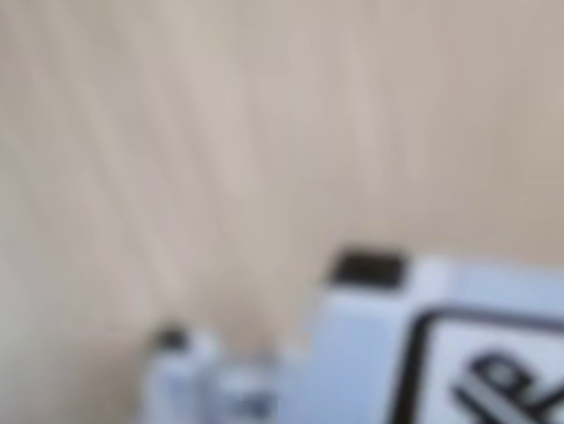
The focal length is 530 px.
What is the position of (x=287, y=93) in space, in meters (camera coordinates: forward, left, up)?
(0.144, -0.002, 0.033)

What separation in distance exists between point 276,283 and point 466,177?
6.9cm

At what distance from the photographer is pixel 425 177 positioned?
0.149 metres

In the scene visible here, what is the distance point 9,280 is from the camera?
0.191 meters

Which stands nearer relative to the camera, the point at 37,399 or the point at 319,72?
the point at 319,72

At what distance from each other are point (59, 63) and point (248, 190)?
6.2 cm

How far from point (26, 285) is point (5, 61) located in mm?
74

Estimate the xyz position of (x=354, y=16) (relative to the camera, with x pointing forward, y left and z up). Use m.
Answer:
(0.131, -0.019, 0.050)

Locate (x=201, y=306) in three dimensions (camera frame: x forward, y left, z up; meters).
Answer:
(0.185, 0.025, -0.031)

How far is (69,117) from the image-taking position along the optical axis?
0.159 metres

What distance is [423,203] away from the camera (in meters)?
0.154

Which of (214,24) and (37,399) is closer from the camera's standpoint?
(214,24)

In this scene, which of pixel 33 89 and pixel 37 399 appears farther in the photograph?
pixel 37 399

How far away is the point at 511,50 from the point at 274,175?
0.246ft

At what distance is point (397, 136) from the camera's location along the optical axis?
14.5 cm

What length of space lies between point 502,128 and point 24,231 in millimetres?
148

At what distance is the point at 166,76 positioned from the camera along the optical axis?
0.486 ft

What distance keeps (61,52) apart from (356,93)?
8.0 centimetres

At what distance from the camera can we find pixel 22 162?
169 mm

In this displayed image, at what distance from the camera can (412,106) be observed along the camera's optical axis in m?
0.140

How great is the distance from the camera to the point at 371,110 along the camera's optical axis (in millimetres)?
142
